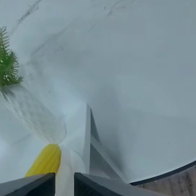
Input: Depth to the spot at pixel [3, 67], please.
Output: 155 millimetres
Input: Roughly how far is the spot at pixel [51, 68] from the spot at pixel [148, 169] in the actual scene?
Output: 727 millimetres
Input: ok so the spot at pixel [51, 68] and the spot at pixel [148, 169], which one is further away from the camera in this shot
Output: the spot at pixel [148, 169]
